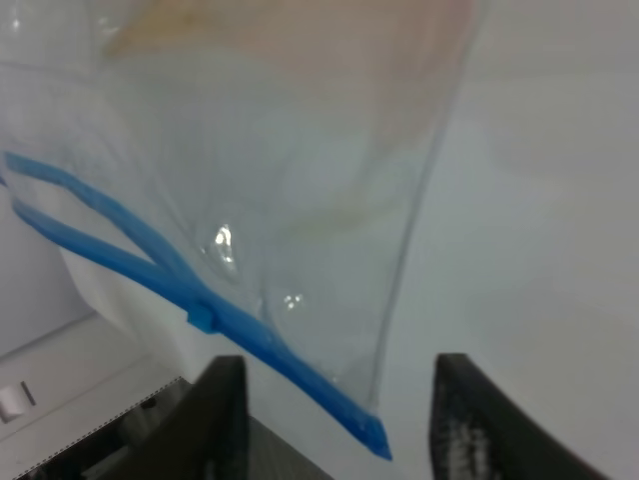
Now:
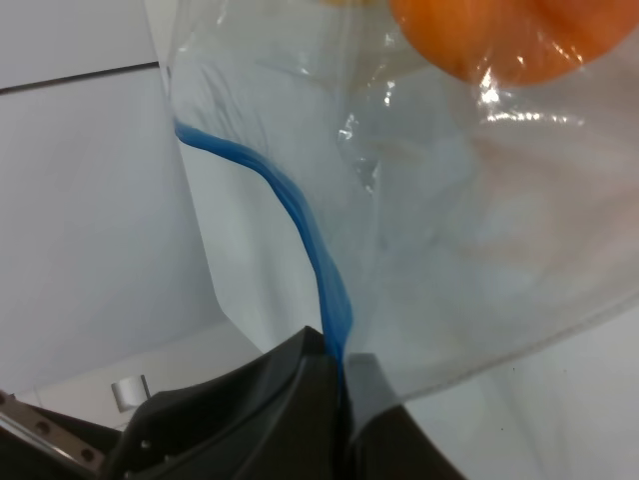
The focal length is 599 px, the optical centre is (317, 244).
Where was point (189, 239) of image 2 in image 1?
[38, 234]
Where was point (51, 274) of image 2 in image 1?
out of view
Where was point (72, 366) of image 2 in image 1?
out of view
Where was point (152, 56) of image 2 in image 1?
out of view
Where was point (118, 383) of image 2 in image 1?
out of view
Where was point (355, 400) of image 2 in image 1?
on the gripper
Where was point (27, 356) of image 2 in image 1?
out of view
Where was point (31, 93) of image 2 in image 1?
out of view
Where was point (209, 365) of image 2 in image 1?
[93, 361]
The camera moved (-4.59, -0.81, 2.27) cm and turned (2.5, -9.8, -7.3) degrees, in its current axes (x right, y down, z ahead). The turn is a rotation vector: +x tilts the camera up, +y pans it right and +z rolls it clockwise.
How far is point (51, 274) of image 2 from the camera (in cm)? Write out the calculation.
In image 1: out of view, so can't triangulate
Depth ≈ 74.1 cm
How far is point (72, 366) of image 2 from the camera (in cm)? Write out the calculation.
In image 1: out of view, so can't triangulate
Depth ≈ 81.2 cm
